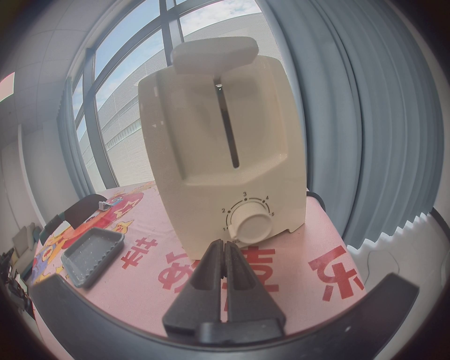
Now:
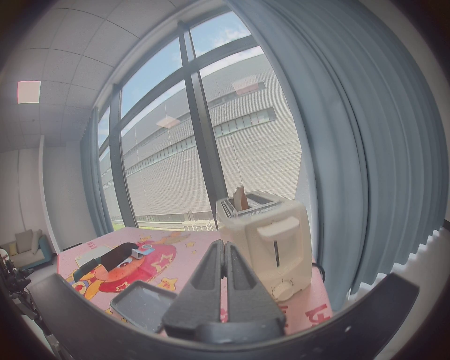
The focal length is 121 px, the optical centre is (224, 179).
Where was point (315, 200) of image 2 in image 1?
[304, 143]
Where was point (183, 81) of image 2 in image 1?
[160, 29]
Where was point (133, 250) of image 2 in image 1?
[100, 203]
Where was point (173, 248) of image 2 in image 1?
[141, 194]
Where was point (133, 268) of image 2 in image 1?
[96, 219]
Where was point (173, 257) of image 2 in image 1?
[137, 202]
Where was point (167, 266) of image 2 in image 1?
[128, 211]
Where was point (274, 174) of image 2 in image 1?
hidden
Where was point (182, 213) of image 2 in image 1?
hidden
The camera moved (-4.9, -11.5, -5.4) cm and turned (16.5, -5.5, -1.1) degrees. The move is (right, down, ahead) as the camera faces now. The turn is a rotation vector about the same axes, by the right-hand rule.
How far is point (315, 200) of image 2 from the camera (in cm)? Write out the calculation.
Match in image 1: (304, 143)
Lens distortion: too large to triangulate
Estimated depth: about 47.7 cm
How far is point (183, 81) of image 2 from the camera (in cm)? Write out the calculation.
Match in image 1: (160, 29)
Lens distortion: too large to triangulate
Estimated depth: about 88.4 cm
